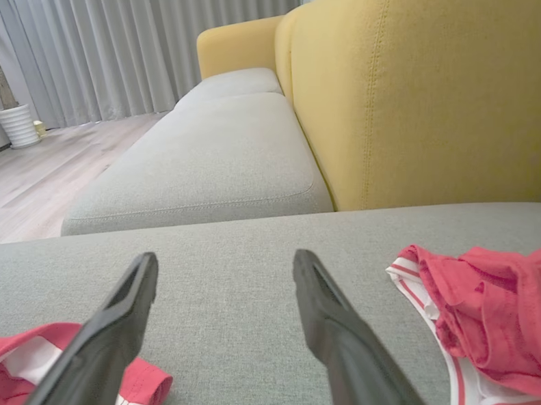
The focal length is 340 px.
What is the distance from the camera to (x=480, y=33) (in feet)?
1.556

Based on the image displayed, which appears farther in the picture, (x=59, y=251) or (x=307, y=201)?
(x=307, y=201)

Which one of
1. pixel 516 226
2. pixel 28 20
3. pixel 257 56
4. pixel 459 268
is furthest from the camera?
pixel 28 20

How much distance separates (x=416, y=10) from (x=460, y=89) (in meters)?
0.119

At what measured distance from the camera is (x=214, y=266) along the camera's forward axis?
35.8 centimetres

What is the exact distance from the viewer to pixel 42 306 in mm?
314

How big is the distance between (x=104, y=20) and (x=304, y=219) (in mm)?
3825

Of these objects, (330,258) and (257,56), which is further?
(257,56)

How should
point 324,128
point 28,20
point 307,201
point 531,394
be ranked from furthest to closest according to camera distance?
point 28,20
point 324,128
point 307,201
point 531,394

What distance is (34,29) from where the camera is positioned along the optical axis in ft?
10.783

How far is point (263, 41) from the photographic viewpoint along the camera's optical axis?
104.35 inches

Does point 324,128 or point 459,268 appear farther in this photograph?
point 324,128

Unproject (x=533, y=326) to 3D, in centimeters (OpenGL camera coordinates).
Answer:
(15.2, -7.3, -20.8)

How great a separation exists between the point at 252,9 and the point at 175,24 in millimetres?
769

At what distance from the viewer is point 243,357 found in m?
0.247

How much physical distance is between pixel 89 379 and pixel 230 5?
3.851m

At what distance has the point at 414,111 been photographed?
0.512 metres

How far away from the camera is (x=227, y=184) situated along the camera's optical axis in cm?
65.6

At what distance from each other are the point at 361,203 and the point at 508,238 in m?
0.242

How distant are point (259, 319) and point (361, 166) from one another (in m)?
0.367

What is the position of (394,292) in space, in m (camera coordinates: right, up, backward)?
(0.107, -0.079, -0.305)

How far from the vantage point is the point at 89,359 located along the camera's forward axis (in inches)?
2.46

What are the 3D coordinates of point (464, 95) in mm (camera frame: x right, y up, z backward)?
(256, 141, -502)
